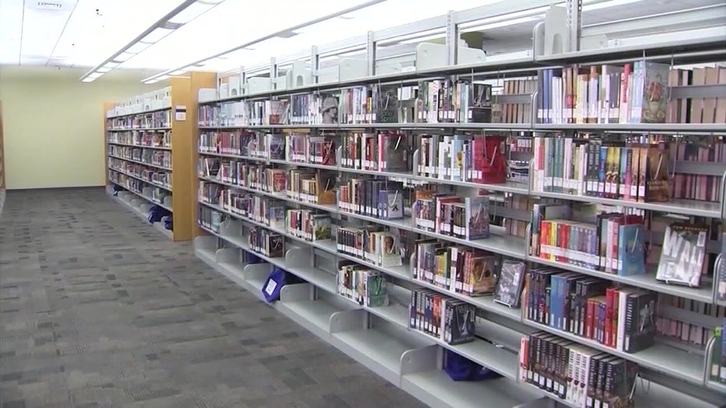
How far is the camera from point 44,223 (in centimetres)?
1115

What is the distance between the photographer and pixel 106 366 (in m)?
4.46

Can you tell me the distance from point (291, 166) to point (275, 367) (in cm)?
250

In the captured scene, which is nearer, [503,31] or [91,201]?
[503,31]

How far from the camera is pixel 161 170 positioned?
11.6 metres

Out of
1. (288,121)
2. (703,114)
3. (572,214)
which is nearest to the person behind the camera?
(703,114)

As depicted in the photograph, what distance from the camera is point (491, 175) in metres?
3.61

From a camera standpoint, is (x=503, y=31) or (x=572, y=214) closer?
(x=572, y=214)

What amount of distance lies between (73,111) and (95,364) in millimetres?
14564

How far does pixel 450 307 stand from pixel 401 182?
3.86 ft

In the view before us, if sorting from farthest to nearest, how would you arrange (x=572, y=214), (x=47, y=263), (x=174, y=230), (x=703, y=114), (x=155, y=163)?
(x=155, y=163) → (x=174, y=230) → (x=47, y=263) → (x=572, y=214) → (x=703, y=114)

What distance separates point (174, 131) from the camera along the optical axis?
8.96 meters

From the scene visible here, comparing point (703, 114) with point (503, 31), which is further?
point (503, 31)

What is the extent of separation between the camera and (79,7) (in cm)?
827

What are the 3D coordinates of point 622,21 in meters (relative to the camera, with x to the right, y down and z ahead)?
(3.63, -2.56, 8.62)

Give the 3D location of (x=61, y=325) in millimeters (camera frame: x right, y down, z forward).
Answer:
(-2630, 1062, 5352)

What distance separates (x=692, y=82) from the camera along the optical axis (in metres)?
2.92

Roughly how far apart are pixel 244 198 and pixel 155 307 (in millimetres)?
1656

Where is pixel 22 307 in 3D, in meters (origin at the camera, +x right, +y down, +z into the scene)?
(-3.26, 0.99, 5.88)

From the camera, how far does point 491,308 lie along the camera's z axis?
3.54 meters

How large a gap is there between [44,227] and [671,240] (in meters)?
10.5

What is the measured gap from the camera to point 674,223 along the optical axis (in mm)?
2783

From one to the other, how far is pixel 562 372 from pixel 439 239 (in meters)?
1.29
